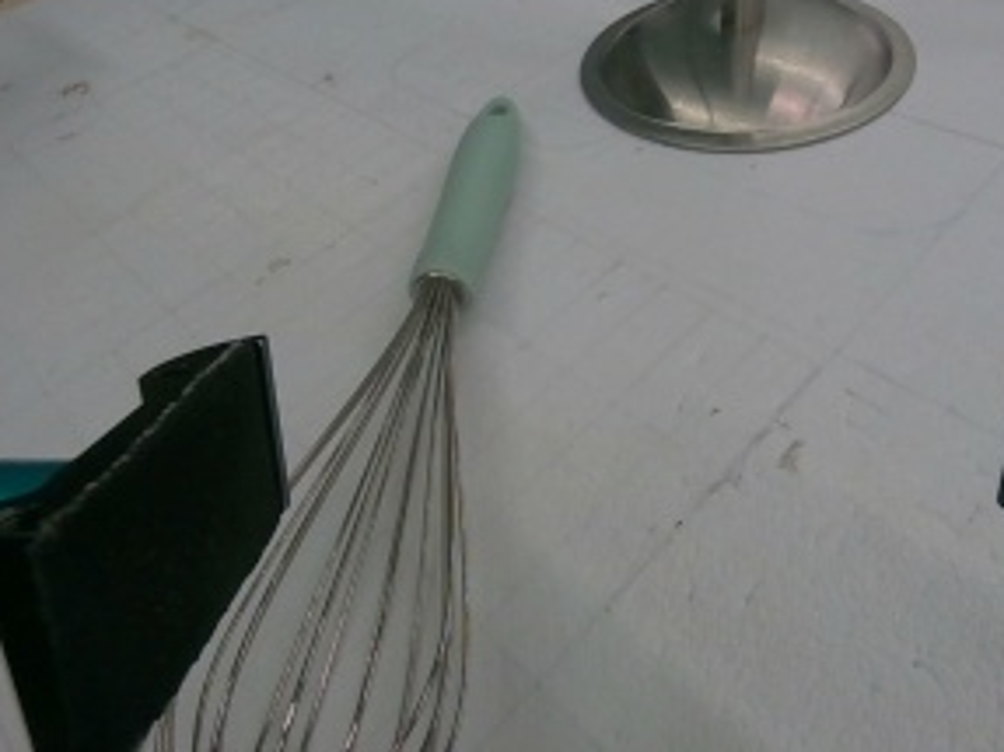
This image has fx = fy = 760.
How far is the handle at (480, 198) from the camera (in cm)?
26.5
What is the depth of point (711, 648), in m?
0.166
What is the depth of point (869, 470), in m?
0.190
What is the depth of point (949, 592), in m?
0.166
